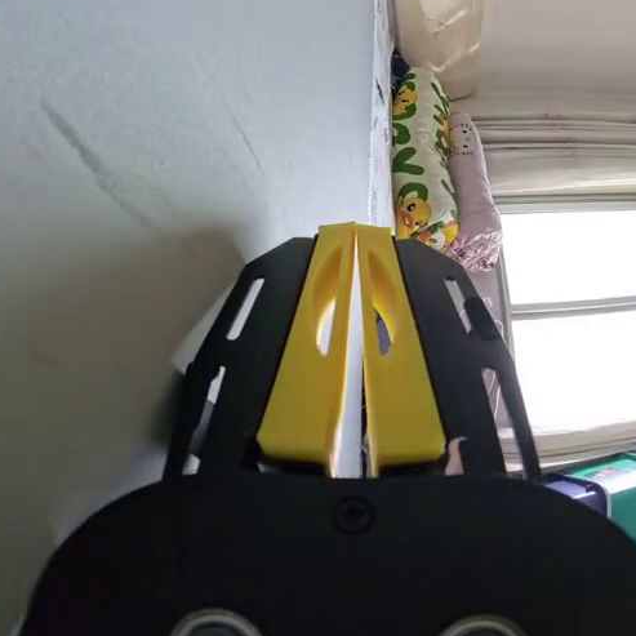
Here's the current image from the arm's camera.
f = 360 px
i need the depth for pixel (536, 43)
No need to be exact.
1.8 metres
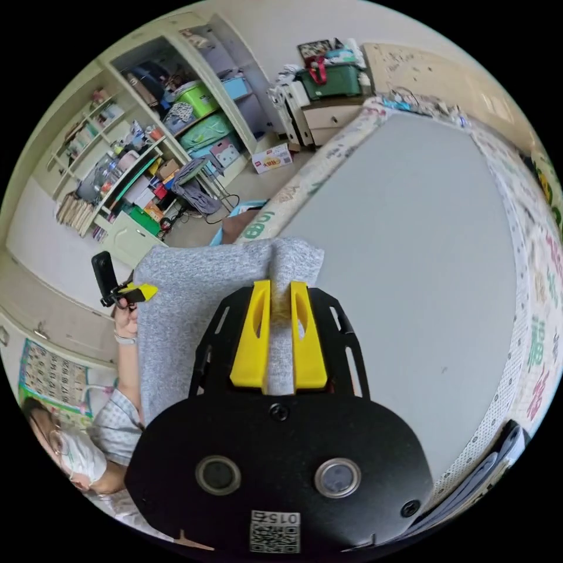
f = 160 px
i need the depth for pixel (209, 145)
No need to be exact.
1.5 metres
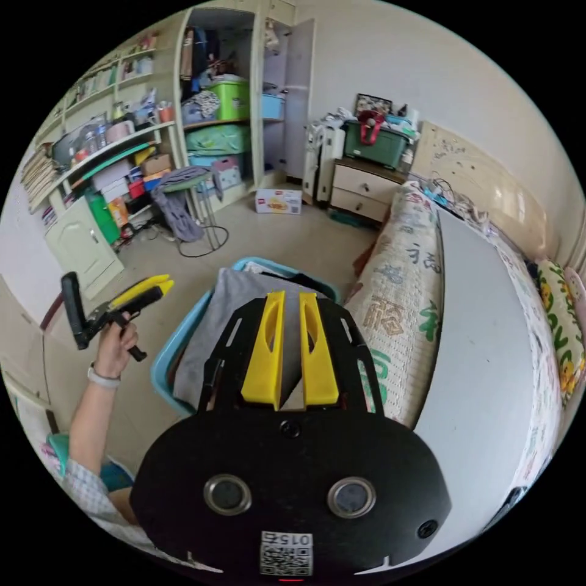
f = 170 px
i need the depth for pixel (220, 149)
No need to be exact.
1.2 metres
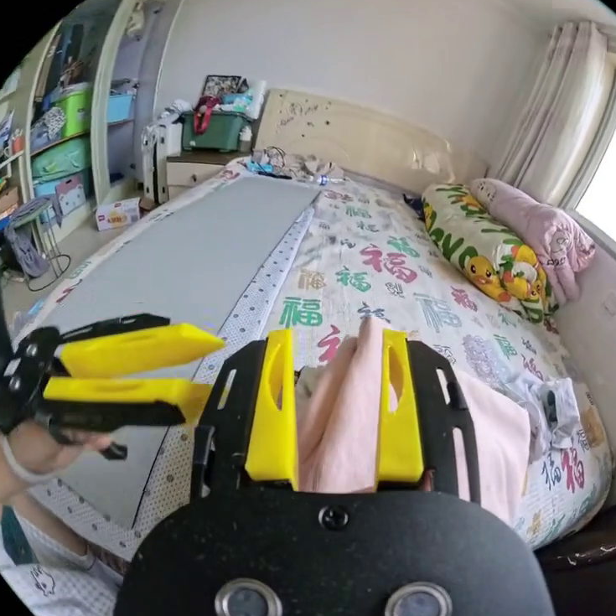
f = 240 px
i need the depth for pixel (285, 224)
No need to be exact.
0.9 metres
